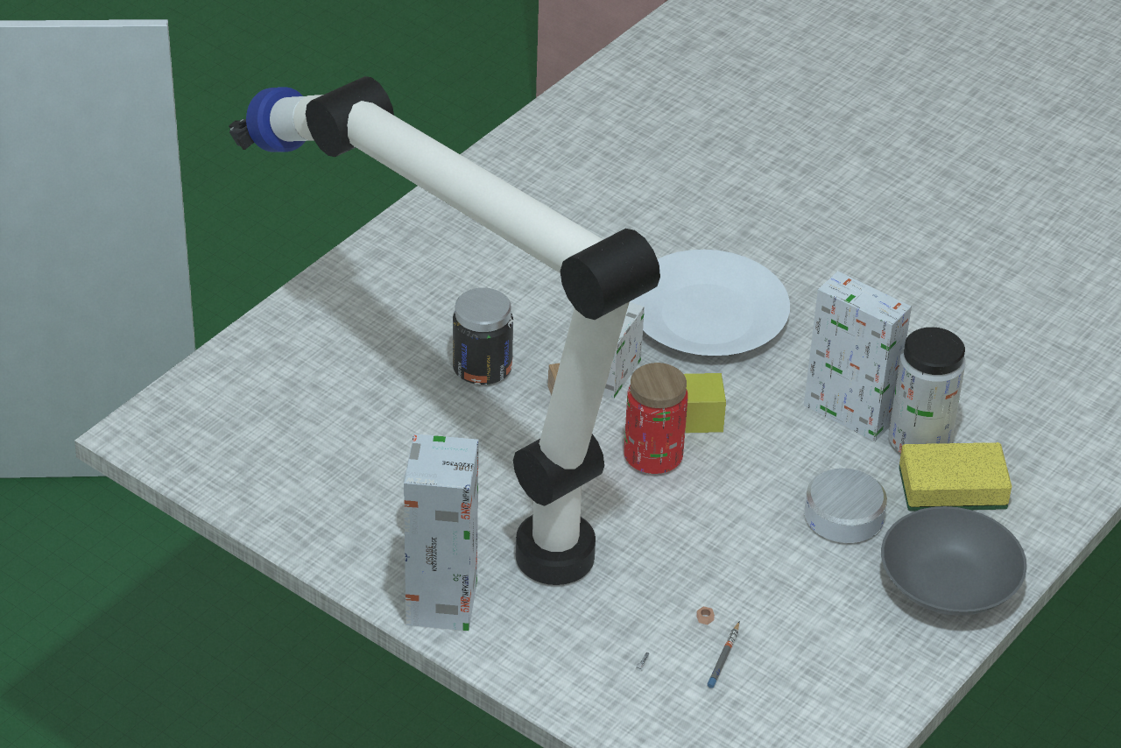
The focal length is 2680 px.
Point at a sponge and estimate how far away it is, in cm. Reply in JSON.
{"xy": [955, 476], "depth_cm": 285.3}
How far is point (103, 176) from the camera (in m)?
3.498
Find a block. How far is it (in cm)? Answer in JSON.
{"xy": [705, 403], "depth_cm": 291.1}
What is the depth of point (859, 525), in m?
2.801
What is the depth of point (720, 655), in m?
2.695
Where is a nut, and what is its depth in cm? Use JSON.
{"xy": [705, 611], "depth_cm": 273.9}
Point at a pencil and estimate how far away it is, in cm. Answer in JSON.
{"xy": [723, 656], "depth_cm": 269.1}
